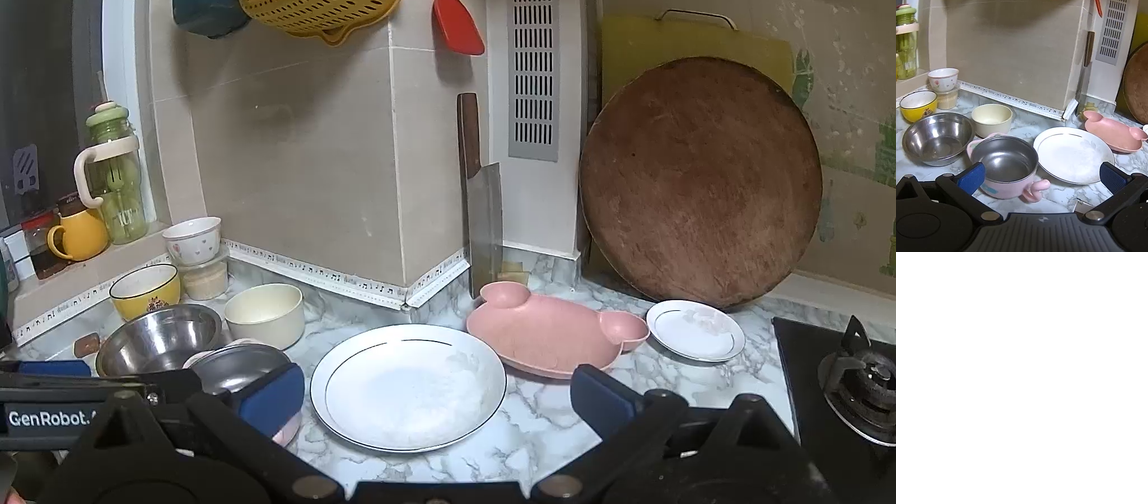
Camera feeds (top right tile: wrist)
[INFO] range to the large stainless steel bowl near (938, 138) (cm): 45.5
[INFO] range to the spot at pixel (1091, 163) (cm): 41.0
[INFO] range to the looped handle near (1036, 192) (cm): 29.0
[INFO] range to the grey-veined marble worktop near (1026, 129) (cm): 53.0
